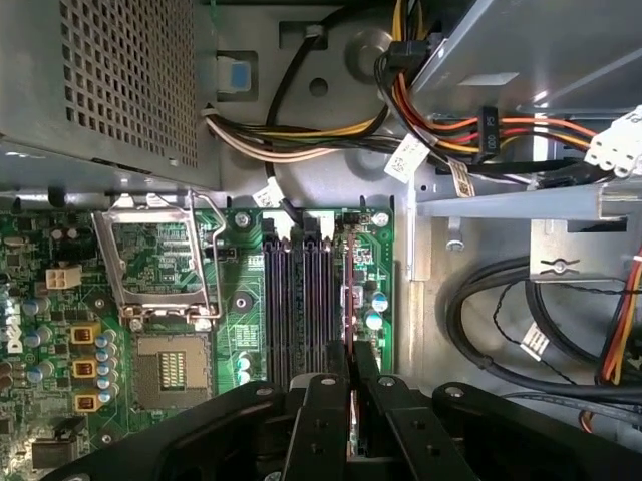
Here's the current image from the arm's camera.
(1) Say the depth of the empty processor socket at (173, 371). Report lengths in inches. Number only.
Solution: 8.3
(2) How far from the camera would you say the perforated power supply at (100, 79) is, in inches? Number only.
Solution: 3.7
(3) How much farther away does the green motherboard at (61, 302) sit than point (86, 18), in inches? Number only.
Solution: 4.7
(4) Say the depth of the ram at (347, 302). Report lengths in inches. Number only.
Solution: 8.0
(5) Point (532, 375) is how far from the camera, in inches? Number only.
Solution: 8.9
